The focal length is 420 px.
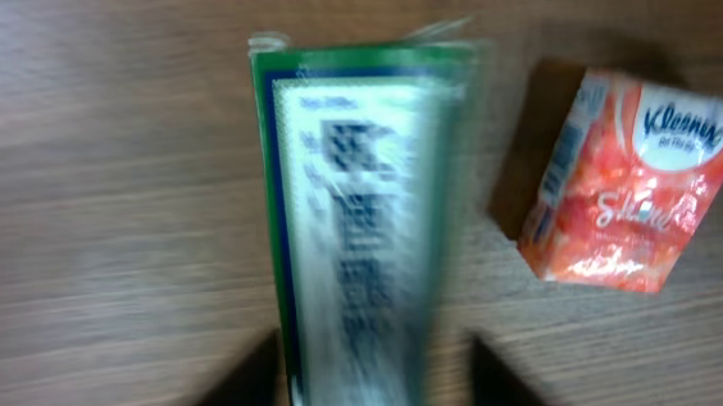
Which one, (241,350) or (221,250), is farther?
(221,250)

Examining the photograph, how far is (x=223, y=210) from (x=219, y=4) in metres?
0.068

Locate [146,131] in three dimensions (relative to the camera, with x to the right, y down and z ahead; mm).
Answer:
(-69, -23, 135)

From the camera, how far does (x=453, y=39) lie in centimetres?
13.3

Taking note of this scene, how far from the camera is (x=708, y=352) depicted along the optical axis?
215 millimetres

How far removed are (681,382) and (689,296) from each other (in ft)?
0.204

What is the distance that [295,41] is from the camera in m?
0.128

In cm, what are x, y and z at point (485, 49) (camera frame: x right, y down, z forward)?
(4.1, -5.1, 13.5)

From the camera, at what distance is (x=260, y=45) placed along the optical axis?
12.7 centimetres

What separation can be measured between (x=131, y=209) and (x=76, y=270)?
0.034 m

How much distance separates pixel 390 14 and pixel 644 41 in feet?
0.298

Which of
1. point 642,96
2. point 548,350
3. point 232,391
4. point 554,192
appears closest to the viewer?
point 232,391

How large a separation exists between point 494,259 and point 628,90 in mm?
81

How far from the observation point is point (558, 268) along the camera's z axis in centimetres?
14.2

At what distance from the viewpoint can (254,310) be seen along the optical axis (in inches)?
6.66

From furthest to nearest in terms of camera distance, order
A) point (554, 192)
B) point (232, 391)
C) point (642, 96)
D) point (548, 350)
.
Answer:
point (548, 350)
point (554, 192)
point (642, 96)
point (232, 391)

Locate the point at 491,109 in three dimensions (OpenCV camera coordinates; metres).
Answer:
(0.046, -0.033, 0.144)

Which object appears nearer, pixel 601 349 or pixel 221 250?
pixel 221 250

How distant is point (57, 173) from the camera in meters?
0.137

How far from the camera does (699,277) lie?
19.1 cm

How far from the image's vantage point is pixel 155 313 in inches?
6.47

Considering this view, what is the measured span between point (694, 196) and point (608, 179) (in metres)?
0.031

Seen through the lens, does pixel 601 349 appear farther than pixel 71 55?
Yes
